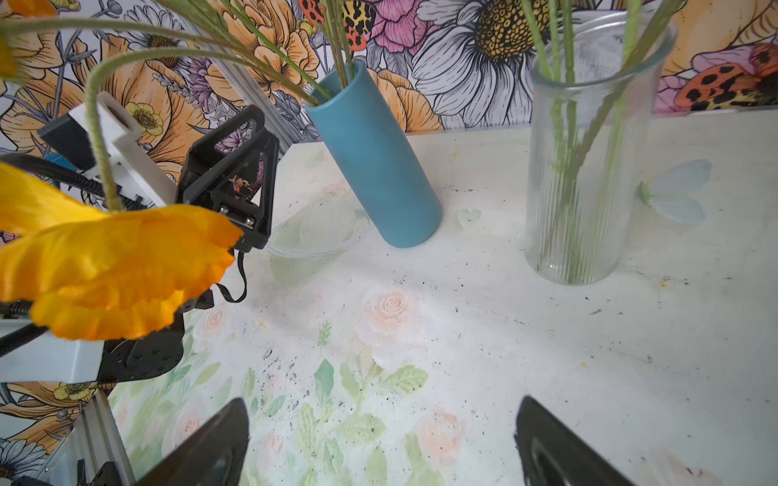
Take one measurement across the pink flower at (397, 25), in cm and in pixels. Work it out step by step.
True size ≈ 10.4 cm
Edges: (374, 23), (437, 29)
Size in pixels = sqrt((437 - 374)^2 + (29 - 23)^2) = 63 px
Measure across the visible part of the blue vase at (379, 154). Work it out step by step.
True size ≈ 8.3 cm
Edges: (344, 175), (406, 139)
Size in pixels = sqrt((406 - 344)^2 + (175 - 139)^2) = 72 px
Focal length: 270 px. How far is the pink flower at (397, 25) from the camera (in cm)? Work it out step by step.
Depth = focal length * true size / size in pixels = 270 * 10.4 / 63 = 44.6 cm
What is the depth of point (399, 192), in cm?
33.6
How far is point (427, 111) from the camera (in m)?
0.53
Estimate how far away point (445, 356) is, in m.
0.31
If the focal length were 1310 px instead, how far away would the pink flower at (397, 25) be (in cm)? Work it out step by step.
Depth = focal length * true size / size in pixels = 1310 * 10.4 / 63 = 216.3 cm
